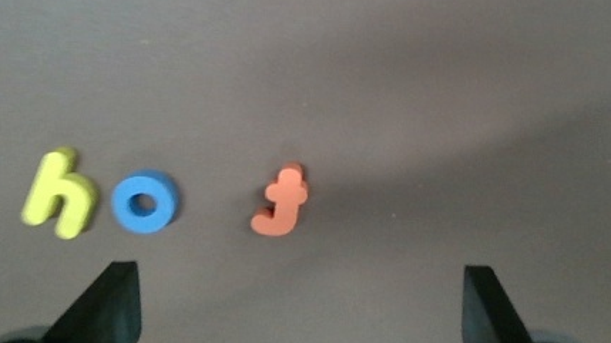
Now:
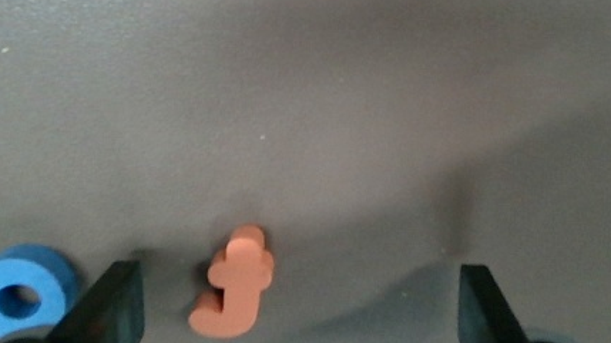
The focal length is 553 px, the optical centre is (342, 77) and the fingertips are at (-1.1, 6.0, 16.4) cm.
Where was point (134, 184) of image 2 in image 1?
[219, 132]
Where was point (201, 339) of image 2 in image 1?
[258, 235]
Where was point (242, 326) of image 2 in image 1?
[286, 228]
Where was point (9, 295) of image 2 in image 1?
[135, 201]
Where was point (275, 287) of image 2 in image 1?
[310, 203]
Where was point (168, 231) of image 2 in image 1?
[240, 163]
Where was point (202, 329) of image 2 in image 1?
[260, 229]
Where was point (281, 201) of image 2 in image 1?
[315, 148]
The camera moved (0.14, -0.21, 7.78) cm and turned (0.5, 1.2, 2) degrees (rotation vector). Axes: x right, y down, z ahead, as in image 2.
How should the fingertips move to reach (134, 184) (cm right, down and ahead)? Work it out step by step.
In image 1: (219, 132)
Lens distortion: small
Without the rotation = (219, 132) rotated by (-0.5, -1.2, -2) degrees = (209, 142)
Shift in x = 209 − 134 = 75 px
Pixels from centre = 209 − 342 = -133 px
Depth = (focal length × move right − pixels from centre × move ahead) / shift = (553 × 0.14 − (-133) × 7.78) / 75 = (77.42 − (-1034.74)) / 75 = 1112.16 / 75 = 14.8 cm
Right of the camera = (x − centre x) × depth / focal length = (134 − 342) × 14.8 / 553 = -5.6 cm
Down from the camera = (y − centre y) × depth / focal length = (184 − 77) × 14.8 / 553 = 2.9 cm
Offset = (right, down, depth) − fingertips = (-5.6, 2.9, 14.8) − (-1.1, 6.0, 16.4) = (-4.5, -3.1, -1.6) cm
If I closed now, would that point be between the fingertips? no
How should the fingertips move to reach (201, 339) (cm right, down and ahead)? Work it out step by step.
In image 1: (258, 235)
Lens distortion: small
Without the rotation = (258, 235) rotated by (-0.5, -1.2, -2) degrees = (252, 244)
Shift in y = 244 − 339 = -95 px
Pixels from centre = 244 − 77 = 167 px
Depth = (focal length × move down − pixels from centre × move ahead) / shift = (553 × (-0.21) − 167 × 7.78) / (-95) = (-116.13 − 1299.26) / (-95) = -1415.39 / (-95) = 14.9 cm
Right of the camera = (x − centre x) × depth / focal length = (201 − 342) × 14.9 / 553 = -3.8 cm
Down from the camera = (y − centre y) × depth / focal length = (339 − 77) × 14.9 / 553 = 7.1 cm
Offset = (right, down, depth) − fingertips = (-3.8, 7.1, 14.9) − (-1.1, 6.0, 16.4) = (-2.7, 1.1, -1.5) cm
If I closed now, would that point be between the fingertips? maybe
